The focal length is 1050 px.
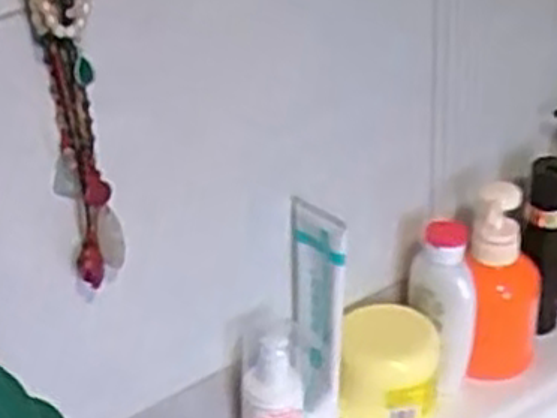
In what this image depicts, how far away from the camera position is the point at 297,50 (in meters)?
0.678

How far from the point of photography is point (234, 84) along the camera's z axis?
2.228 feet

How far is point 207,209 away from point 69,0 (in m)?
0.190

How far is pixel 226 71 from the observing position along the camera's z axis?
26.39 inches

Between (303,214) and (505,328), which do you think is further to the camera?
(505,328)

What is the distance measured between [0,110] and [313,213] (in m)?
0.236

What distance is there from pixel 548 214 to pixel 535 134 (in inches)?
4.24

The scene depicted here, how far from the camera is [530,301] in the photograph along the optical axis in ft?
2.790

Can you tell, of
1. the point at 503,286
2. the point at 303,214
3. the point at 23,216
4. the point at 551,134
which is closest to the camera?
the point at 23,216

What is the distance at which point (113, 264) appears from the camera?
0.672m

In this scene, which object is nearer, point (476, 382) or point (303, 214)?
point (303, 214)

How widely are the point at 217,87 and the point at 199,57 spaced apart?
2.6 centimetres

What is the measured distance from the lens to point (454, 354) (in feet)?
2.810

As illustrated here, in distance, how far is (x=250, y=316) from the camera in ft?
2.527

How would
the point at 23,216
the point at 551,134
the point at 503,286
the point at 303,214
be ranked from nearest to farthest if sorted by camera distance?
the point at 23,216 < the point at 303,214 < the point at 503,286 < the point at 551,134

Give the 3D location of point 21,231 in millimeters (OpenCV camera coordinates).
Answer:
(-163, 14, 659)

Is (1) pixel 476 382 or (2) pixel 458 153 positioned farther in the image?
(2) pixel 458 153

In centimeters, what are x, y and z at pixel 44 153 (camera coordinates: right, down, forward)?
(-14.1, -3.3, 62.9)

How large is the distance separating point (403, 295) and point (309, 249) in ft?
0.428

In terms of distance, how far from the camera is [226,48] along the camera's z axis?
654mm

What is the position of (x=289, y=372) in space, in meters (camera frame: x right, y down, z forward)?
(0.008, 0.122, 0.780)

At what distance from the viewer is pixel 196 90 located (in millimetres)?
672

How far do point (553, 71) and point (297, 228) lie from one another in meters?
0.496
